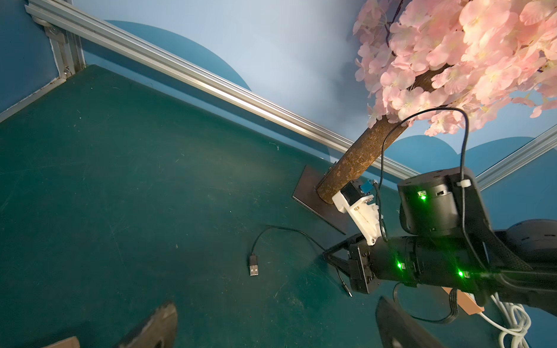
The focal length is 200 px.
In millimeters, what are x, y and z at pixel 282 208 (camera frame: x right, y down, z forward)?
(7, 65, 384)

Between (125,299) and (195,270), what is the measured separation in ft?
0.243

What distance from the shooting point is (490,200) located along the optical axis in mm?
657

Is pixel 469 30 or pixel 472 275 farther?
pixel 469 30

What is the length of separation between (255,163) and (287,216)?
12.9 centimetres

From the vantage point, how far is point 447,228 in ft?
0.624

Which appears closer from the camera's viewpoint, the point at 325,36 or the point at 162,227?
the point at 162,227

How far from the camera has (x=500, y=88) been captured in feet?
0.833

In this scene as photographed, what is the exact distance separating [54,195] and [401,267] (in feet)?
1.397

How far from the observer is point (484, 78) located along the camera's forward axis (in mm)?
245

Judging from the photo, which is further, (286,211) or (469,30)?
(286,211)

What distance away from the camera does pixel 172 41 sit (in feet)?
1.318

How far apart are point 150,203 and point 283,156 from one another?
0.997 feet

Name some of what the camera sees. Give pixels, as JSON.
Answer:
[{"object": "small round barrel plug", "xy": [345, 288]}]

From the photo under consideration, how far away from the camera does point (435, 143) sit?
0.606 meters

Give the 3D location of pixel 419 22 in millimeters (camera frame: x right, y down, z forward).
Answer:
(166, -166, 250)

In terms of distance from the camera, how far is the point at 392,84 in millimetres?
294

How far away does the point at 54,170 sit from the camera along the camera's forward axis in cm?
25.3
